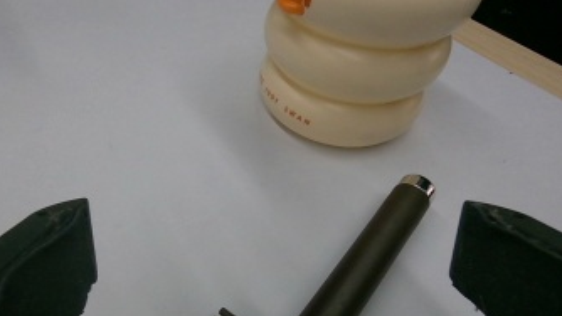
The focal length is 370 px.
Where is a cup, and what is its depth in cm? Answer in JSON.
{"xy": [364, 63], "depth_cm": 17.3}
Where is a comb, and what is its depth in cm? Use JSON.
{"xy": [339, 296], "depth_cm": 14.7}
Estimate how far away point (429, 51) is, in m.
0.177
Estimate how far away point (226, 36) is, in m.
0.303
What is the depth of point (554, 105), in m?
0.259
